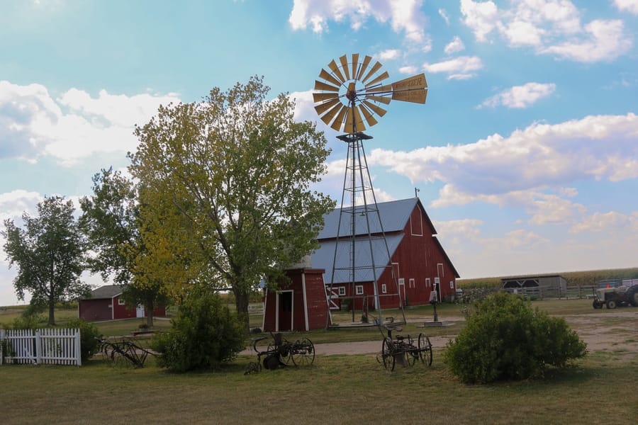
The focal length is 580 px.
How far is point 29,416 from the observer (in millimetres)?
11445

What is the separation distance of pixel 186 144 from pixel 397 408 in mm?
23171

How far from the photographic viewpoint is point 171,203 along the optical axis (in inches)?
1225

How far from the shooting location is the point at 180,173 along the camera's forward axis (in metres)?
30.8

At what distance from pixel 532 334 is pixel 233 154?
21224mm

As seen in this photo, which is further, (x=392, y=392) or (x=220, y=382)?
(x=220, y=382)

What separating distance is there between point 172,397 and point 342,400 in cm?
394

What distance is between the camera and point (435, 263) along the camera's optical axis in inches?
2377

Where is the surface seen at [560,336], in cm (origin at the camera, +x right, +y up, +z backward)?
(522, -268, -1263)

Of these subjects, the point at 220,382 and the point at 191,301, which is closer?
the point at 220,382

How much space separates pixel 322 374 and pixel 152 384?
4.45 m

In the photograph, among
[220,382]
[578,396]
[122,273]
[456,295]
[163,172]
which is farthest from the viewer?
[456,295]

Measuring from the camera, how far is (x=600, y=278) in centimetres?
7544

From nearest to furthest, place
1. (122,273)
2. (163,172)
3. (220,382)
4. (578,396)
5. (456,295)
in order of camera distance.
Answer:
(578,396) < (220,382) < (163,172) < (122,273) < (456,295)

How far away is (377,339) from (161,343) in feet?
36.4

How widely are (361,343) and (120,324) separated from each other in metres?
42.8

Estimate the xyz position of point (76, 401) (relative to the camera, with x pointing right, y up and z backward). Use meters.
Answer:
(-5.40, -4.21, -13.02)

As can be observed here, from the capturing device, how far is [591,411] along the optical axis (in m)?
9.60

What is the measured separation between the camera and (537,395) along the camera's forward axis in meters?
11.0

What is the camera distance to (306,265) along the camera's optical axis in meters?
34.2

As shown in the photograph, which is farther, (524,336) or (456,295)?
(456,295)

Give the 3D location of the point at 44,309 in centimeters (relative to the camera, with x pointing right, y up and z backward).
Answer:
(-2688, -954, -5716)

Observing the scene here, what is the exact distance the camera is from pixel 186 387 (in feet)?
47.8
